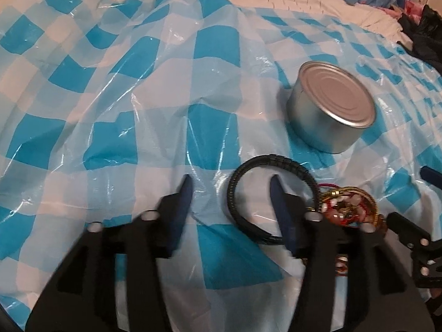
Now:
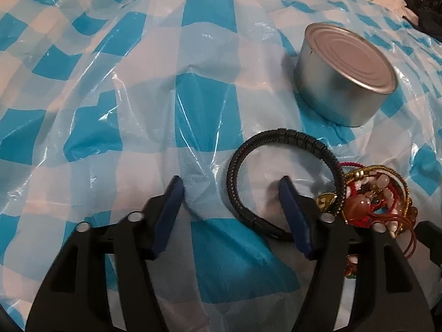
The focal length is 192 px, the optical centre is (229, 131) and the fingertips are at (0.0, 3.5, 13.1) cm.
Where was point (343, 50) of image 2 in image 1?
[331, 88]
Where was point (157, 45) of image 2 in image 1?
[172, 75]
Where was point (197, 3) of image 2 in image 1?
[207, 36]
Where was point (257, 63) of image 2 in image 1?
[256, 96]
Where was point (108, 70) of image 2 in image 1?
[124, 91]
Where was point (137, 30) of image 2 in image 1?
[151, 55]
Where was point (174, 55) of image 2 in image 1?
[186, 86]
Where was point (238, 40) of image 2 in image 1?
[241, 76]
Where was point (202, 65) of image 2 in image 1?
[210, 97]
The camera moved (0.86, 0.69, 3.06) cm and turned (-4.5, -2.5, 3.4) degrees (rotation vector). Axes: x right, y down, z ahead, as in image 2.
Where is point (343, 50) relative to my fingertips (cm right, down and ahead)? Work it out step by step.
Match in image 1: (331, 88)
Lens distortion: too large to triangulate
Depth by eye: about 13.8 cm
Right of the camera: about 10.2 cm
Down from the camera: about -7.3 cm
From the fingertips = (right, down, depth) - fingertips = (10.2, -7.3, 13.8) - (0.0, 3.5, 13.1) = (10.2, -10.8, 0.7) cm
Between the fingers? no
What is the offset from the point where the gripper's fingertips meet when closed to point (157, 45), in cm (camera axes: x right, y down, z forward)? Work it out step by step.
Match in image 1: (172, 75)
Lens distortion: too large to triangulate
Depth by eye: about 13.9 cm
Right of the camera: about -6.0 cm
Down from the camera: about -7.1 cm
From the fingertips = (right, down, depth) - fingertips = (-6.0, -7.1, 13.9) - (0.0, 3.5, 13.1) = (-6.0, -10.6, 0.8) cm
Between the fingers? no
